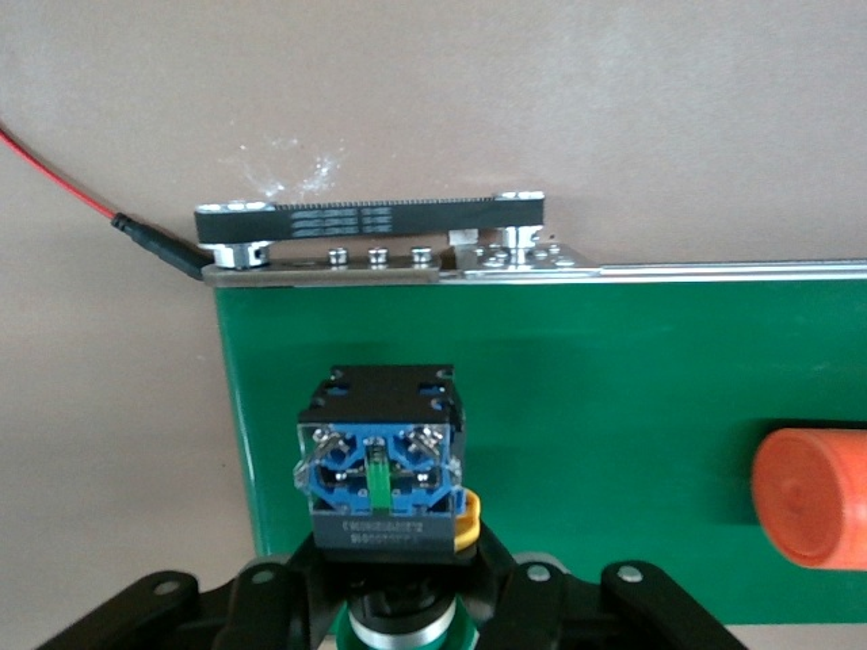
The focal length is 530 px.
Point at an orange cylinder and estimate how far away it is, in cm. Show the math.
Position in the image: (808, 470)
Opposite edges: (809, 429), (809, 566)
Apparent span = 566 - 429 = 137 px
Physical span ≈ 4.5 cm
Distance from the camera = focal length × physical span / apparent span = 530 × 4.5 / 137 = 17.4 cm
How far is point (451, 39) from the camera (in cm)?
21.6
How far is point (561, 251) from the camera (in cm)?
23.3
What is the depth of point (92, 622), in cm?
9.9
